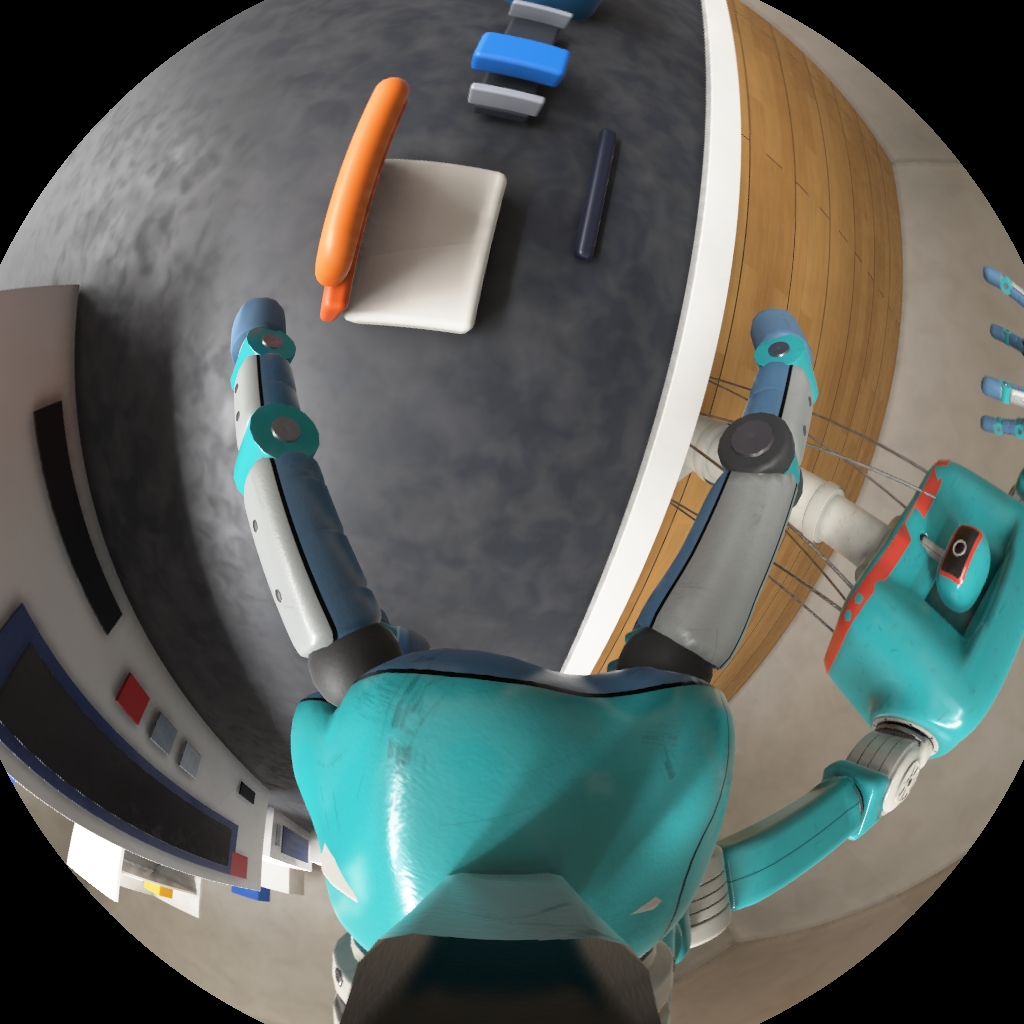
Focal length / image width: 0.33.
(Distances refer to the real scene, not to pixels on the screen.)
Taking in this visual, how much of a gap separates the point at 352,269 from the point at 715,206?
0.367m

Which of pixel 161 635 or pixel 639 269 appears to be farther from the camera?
pixel 161 635

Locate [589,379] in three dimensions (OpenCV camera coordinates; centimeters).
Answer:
(7.1, -12.2, 29.5)

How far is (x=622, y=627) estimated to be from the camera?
180.5 centimetres

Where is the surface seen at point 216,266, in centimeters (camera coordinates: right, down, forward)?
(-26.5, -22.0, 16.7)

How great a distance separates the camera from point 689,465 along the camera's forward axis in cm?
83.6

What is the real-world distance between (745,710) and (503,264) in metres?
4.499

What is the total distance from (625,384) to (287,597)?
327 mm

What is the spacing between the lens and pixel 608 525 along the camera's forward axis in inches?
14.75

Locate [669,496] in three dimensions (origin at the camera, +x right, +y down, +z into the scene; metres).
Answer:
(0.179, -0.018, 0.362)

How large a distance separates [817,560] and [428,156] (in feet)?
11.459

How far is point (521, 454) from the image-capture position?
316mm

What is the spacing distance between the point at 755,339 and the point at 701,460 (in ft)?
2.680

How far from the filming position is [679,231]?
23.4 centimetres

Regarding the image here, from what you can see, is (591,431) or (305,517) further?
(591,431)

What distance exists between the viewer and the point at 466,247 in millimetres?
191

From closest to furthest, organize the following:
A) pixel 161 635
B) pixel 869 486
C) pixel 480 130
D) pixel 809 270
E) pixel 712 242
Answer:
pixel 480 130 → pixel 712 242 → pixel 161 635 → pixel 809 270 → pixel 869 486

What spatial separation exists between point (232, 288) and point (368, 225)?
0.145 meters

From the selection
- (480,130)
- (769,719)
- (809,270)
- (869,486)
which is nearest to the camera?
(480,130)

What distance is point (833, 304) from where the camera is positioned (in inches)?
43.92

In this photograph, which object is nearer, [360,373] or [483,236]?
[483,236]

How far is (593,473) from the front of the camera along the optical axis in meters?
0.341

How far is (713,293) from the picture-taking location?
0.261 m
